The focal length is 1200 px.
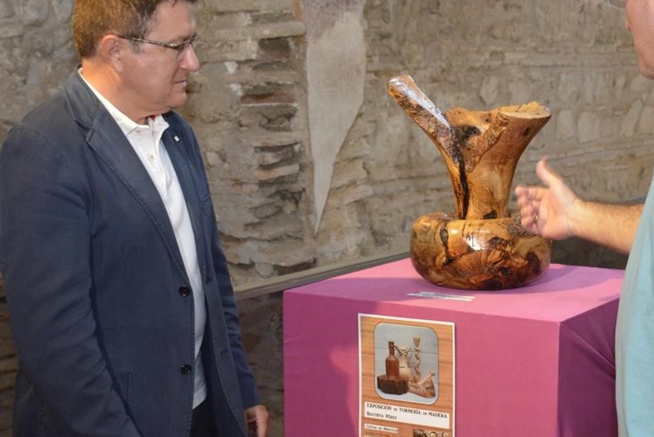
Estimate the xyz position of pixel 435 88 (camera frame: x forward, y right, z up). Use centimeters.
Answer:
(563, 51, 61)

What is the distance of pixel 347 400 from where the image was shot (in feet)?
7.57

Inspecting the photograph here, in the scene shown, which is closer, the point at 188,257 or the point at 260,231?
the point at 188,257

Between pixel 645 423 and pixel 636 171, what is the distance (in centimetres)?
606

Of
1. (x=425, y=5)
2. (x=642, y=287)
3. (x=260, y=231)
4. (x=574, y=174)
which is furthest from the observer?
(x=574, y=174)

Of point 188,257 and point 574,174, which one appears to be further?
point 574,174

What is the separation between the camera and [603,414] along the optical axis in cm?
217

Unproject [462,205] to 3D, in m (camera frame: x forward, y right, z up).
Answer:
(2.40, 0.27, 0.02)

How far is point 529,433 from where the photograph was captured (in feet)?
6.83

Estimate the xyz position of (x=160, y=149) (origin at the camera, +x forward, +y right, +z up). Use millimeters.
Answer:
(2331, -319, 131)

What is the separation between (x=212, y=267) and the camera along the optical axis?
2.38 m

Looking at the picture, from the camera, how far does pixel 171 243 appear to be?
2225 mm

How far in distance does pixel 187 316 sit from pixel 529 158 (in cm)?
450

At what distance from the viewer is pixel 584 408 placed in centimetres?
212

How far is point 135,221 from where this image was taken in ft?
7.17

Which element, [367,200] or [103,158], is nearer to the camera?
[103,158]

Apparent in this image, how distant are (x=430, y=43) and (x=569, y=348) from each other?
11.9 ft

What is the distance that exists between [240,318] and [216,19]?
6.36 ft

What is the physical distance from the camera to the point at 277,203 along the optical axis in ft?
15.2

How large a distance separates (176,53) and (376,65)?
9.71ft

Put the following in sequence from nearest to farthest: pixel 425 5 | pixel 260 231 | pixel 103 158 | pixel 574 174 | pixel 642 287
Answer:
1. pixel 642 287
2. pixel 103 158
3. pixel 260 231
4. pixel 425 5
5. pixel 574 174

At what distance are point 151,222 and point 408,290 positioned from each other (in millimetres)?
512

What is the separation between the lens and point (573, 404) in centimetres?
208
